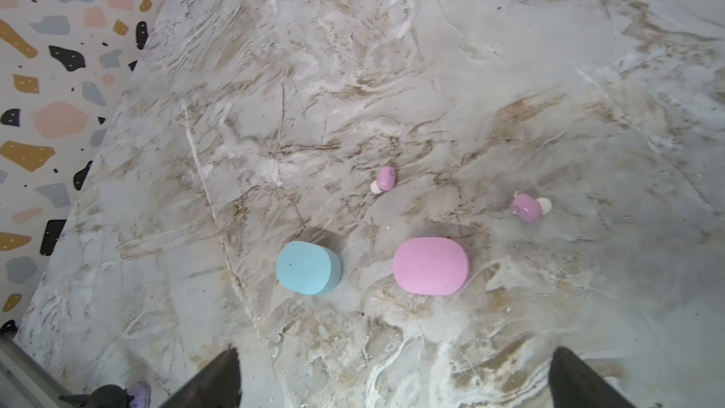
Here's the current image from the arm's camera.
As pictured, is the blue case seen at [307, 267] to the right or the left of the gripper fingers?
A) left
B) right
A)
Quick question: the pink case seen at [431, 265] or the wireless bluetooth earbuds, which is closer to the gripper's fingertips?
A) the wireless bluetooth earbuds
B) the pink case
B)
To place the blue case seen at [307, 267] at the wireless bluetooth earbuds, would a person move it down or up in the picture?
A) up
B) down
A)
